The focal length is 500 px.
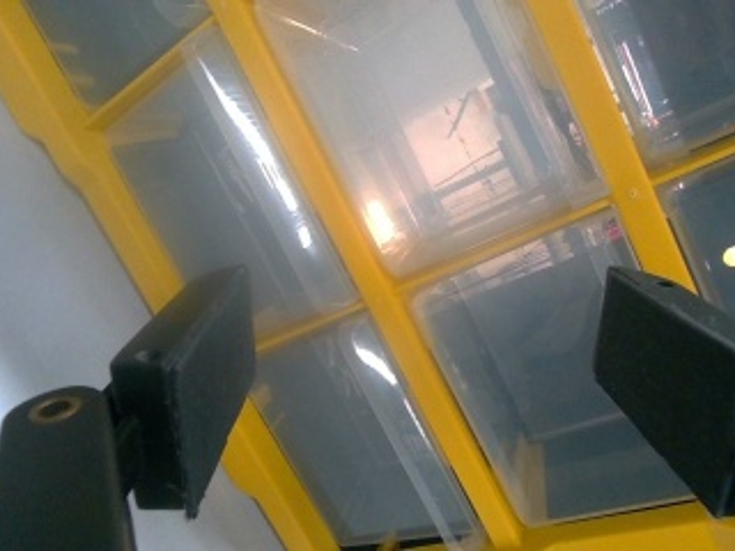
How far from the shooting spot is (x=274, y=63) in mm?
180

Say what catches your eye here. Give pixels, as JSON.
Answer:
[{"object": "clear drawers", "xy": [534, 368]}]

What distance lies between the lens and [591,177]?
15.9 cm

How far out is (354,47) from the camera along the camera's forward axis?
172 mm

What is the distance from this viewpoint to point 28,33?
0.212 metres

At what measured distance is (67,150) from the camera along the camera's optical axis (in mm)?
215

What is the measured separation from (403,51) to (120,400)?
0.143 meters

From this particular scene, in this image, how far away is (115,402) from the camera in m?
0.069

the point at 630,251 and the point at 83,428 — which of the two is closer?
the point at 83,428

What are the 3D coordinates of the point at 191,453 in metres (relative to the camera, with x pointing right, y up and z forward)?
(-0.026, -0.026, 0.074)

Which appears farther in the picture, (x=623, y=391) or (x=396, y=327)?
(x=396, y=327)

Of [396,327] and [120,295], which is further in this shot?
[120,295]

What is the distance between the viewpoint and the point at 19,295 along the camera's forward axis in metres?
0.195

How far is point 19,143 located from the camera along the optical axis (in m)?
0.217

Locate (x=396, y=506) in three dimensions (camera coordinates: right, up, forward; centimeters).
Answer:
(1.4, -10.8, 23.3)

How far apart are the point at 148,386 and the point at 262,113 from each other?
0.139m

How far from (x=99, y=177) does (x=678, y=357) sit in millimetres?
225

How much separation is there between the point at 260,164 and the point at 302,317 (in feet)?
0.216
